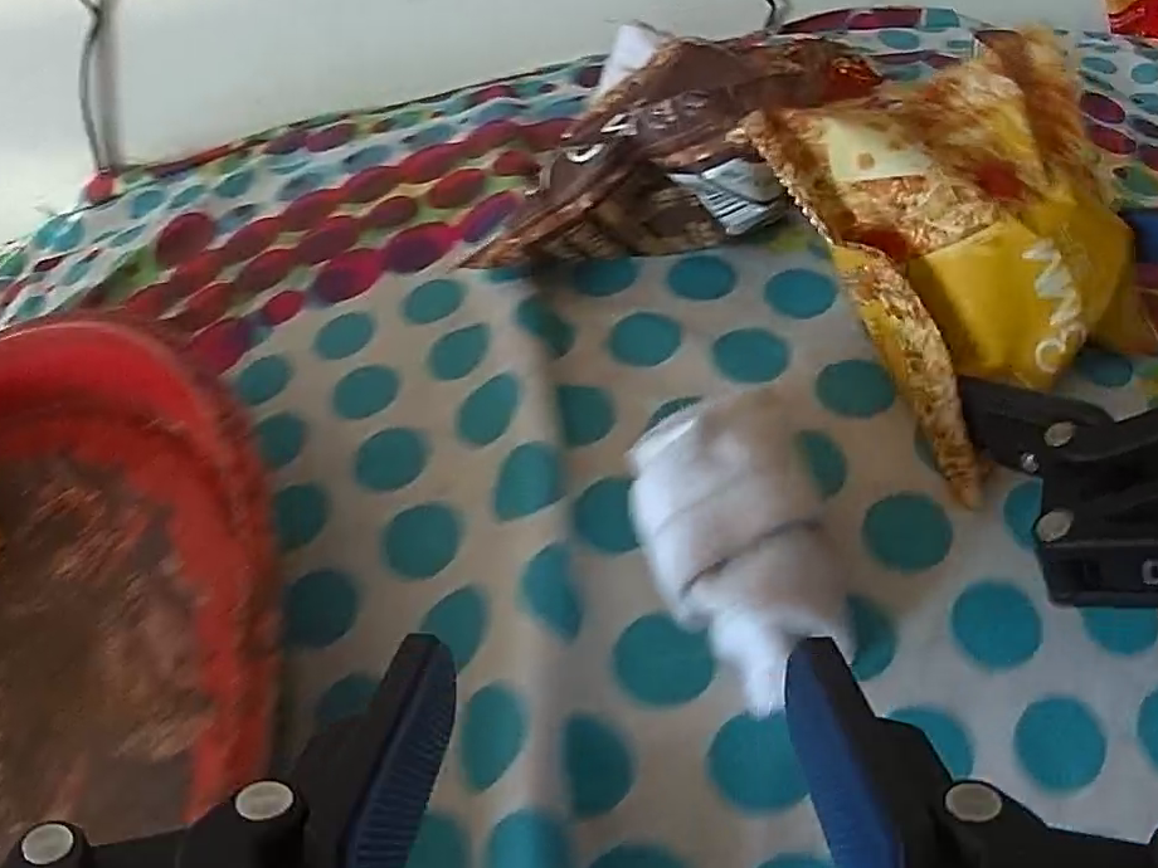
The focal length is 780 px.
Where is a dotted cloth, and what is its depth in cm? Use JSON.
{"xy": [506, 834], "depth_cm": 13.8}
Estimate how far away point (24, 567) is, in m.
0.21
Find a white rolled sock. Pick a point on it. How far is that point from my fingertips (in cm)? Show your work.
Where the fingertips would meet: pixel (616, 643), depth ≈ 13.1 cm
White rolled sock: pixel (745, 520), depth ≈ 15.1 cm
Ahead = object depth - fingertip depth = 15.1 - 13.1 = 2.0 cm
Right of the fingertips ≈ 2.5 cm
Down from the fingertips ≈ -1.9 cm
Straight-line distance = √(ahead² + right² + down²) = √(2.0² + 2.5² + (-1.9)²) = 3.7 cm
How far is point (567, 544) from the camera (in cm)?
19.0
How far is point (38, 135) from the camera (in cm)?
34.6
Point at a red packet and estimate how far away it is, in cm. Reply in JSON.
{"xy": [1142, 4], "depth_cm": 37.0}
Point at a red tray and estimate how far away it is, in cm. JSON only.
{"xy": [129, 381], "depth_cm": 23.9}
